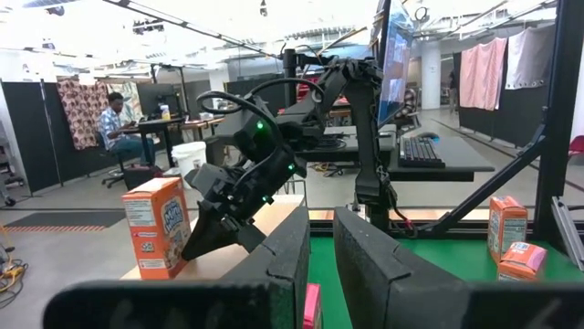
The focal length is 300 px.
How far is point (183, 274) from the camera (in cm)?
39.8
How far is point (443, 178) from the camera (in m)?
1.051
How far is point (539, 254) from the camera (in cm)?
40.5
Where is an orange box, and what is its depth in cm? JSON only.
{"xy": [155, 202], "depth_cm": 36.8}
